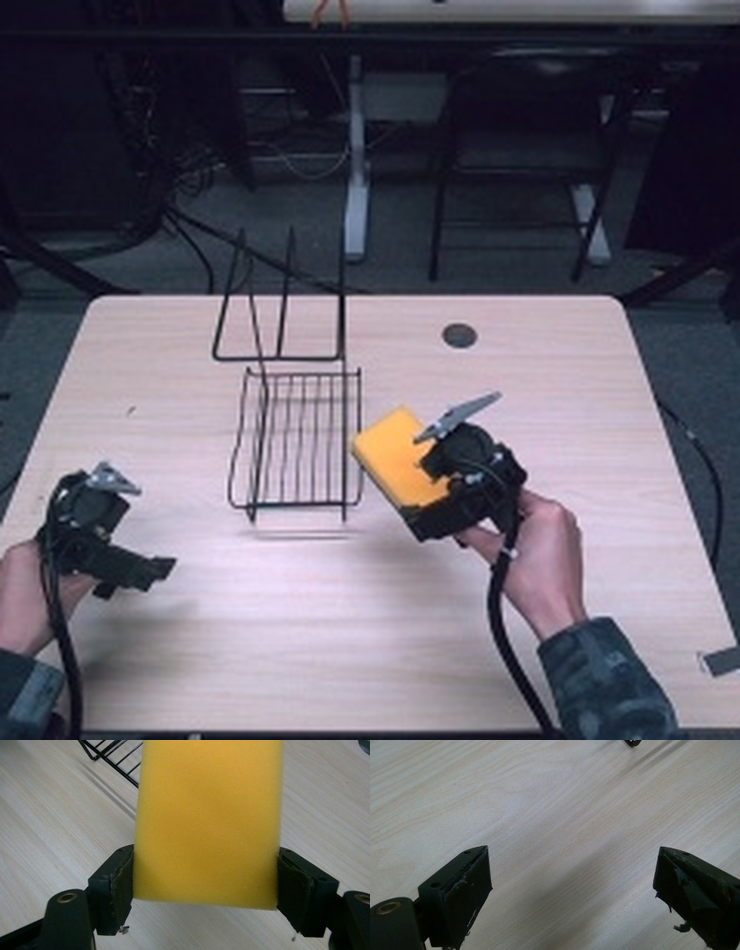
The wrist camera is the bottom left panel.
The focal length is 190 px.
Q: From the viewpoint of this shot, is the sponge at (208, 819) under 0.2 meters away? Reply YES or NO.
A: YES
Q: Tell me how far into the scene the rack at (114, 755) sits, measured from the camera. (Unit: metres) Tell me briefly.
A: Around 0.25 meters.
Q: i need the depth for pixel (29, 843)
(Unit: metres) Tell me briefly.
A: About 0.22 meters from the camera.
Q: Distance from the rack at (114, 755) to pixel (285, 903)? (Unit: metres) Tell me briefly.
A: ~0.26 meters
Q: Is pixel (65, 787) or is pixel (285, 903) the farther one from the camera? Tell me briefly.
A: I'd go with pixel (65, 787).
